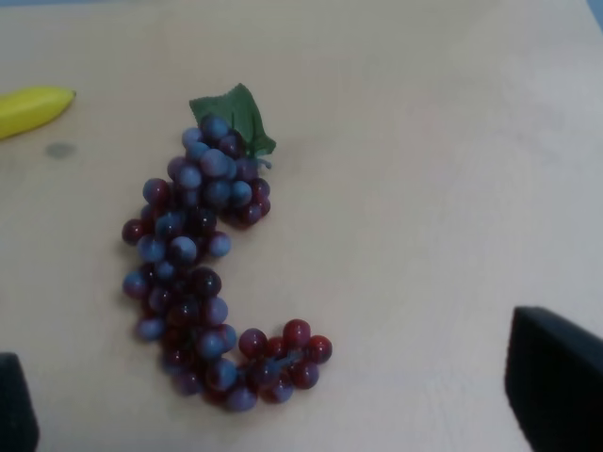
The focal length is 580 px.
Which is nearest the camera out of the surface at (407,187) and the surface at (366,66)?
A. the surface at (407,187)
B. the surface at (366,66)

A

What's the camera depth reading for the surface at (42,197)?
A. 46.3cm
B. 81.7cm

A

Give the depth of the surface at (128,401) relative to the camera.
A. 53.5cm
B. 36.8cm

B

